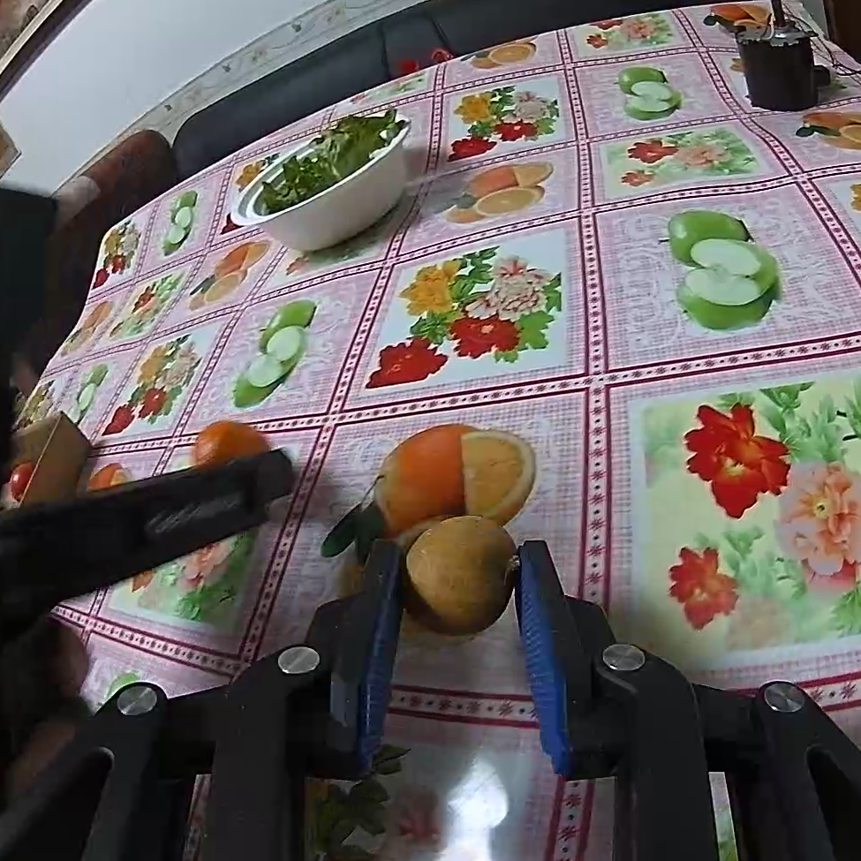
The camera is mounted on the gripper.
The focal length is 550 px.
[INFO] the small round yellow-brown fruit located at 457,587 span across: 23 mm.
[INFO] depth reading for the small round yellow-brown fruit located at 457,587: 109 mm.
